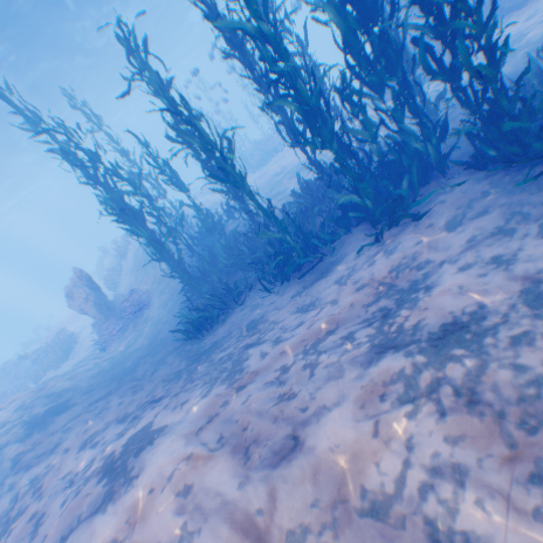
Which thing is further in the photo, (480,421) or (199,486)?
(199,486)

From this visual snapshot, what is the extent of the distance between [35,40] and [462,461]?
28420mm

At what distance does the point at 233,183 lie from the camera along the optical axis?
816 centimetres

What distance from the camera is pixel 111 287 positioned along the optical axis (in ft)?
77.4

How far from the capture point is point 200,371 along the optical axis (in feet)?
22.8

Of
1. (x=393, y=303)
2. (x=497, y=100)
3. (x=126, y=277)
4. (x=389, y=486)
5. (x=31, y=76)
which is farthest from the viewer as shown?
(x=31, y=76)

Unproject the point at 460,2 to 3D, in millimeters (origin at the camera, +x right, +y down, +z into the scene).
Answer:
(2572, -3589, 5307)

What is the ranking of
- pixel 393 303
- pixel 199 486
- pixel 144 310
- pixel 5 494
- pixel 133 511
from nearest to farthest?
pixel 199 486 → pixel 133 511 → pixel 393 303 → pixel 5 494 → pixel 144 310

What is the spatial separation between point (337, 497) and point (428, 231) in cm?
481

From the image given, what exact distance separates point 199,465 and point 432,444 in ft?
8.25

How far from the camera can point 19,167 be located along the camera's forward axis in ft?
132

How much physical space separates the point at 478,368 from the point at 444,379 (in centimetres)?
34

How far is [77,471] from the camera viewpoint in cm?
601

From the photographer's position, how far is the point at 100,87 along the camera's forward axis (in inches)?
1488

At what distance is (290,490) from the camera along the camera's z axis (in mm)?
3425

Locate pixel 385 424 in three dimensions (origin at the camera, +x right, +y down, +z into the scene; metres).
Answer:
(1.13, 1.52, 3.50)

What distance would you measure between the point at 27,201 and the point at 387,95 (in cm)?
5626

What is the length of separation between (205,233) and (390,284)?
334 inches

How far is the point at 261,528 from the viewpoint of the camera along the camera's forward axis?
10.8 ft

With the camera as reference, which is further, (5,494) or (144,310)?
(144,310)

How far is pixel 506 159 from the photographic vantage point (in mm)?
6308

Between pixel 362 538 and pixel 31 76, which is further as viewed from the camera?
pixel 31 76

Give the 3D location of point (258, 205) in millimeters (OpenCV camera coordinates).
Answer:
(-261, -1371, 8270)
